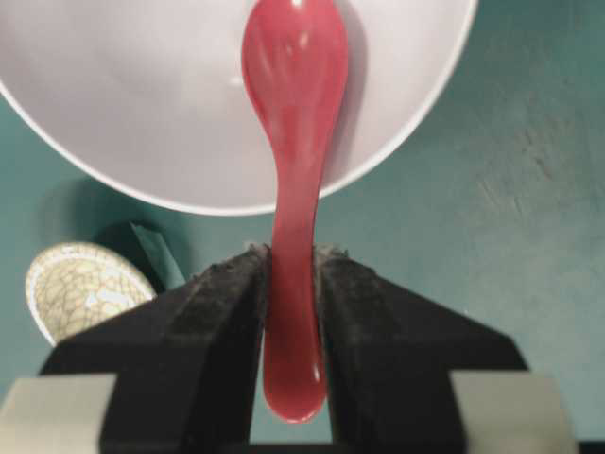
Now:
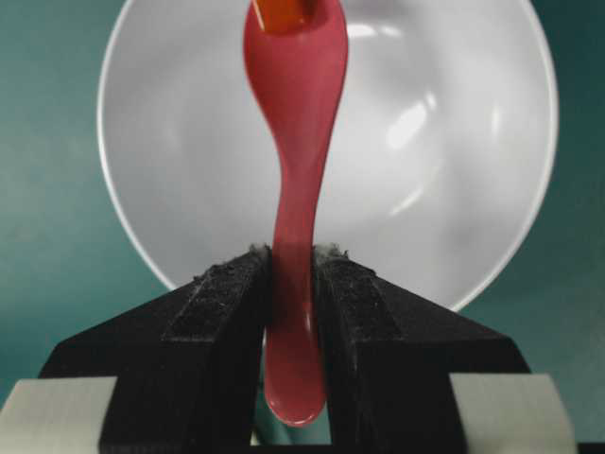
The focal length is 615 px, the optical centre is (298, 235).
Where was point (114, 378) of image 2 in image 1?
on the gripper
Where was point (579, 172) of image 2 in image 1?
[502, 13]
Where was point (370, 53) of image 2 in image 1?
out of view
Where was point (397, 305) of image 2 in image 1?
on the gripper
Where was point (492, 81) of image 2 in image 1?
out of view
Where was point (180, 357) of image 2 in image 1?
on the gripper
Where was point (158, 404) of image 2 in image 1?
on the gripper
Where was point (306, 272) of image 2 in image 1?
moved
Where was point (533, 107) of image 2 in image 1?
out of view
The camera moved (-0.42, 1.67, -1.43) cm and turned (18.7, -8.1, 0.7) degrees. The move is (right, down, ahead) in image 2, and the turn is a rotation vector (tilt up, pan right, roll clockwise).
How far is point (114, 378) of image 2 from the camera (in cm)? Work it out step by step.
In image 1: it moves with the camera, so can't triangulate
Depth by eye ≈ 7.7 cm
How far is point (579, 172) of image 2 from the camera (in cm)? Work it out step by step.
In image 1: (502, 13)
Lens distortion: small
Corrected for the turn = (502, 13) rotated by (-18.7, 8.1, -0.7) degrees = (586, 214)
Disparity in y = 214 - 172 = 42 px
Pixels from centre = 214 - 235 = -21 px
Depth = (focal length × move down - pixels from centre × move ahead) / disparity = (615 × 1.67 - (-21) × (-1.43)) / 42 = (1027.05 - 30.03) / 42 = 997.02 / 42 = 23.7 cm
